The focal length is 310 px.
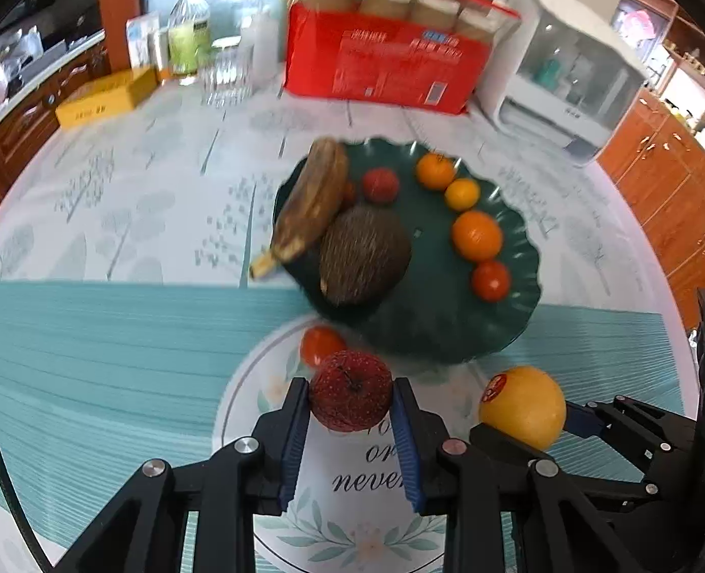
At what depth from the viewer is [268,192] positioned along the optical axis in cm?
28.0

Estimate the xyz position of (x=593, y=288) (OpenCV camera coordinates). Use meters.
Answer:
(0.295, -0.004, 0.298)

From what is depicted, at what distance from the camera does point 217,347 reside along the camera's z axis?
19.9 centimetres

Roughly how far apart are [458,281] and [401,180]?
123 millimetres

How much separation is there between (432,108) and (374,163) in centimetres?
22.3

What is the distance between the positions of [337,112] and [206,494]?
434mm

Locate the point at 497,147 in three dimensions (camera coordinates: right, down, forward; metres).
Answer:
(0.222, -0.216, 0.410)

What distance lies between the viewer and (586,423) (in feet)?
0.441

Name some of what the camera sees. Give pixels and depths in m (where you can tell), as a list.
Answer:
- white appliance [570,72]
- dark green scalloped plate [428,321]: 0.228 m
- bottle [188,31]
- hairy brown coconut [365,255]: 0.190 m
- red carton [388,67]: 0.350 m
- brown banana [314,199]: 0.199 m

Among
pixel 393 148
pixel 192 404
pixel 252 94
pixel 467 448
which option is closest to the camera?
pixel 467 448

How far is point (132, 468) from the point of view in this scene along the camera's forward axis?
14.3 cm

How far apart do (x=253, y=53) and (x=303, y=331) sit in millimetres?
397

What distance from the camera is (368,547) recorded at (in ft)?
0.478

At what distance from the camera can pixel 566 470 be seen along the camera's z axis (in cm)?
18.6

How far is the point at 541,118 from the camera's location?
40.2cm

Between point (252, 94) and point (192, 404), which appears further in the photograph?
point (252, 94)

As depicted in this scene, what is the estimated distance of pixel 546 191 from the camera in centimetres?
37.8

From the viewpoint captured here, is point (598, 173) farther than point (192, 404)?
Yes
